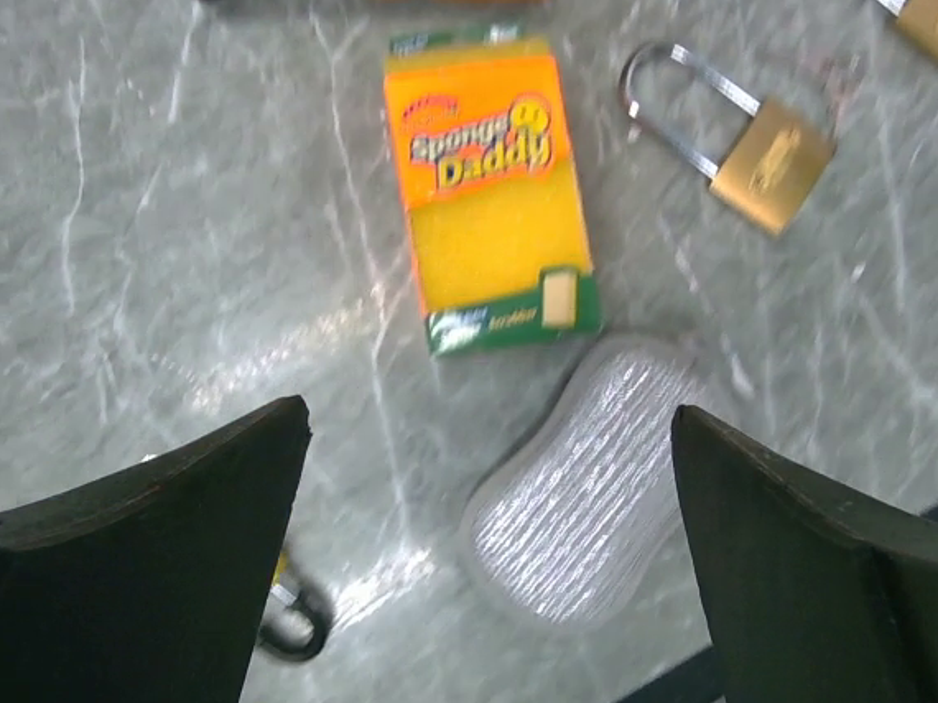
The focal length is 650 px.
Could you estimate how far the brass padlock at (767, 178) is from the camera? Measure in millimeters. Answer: Maybe 324 mm.
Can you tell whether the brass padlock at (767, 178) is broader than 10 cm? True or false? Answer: False
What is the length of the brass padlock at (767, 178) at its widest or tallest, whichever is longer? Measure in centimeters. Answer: Maybe 11.4 cm.
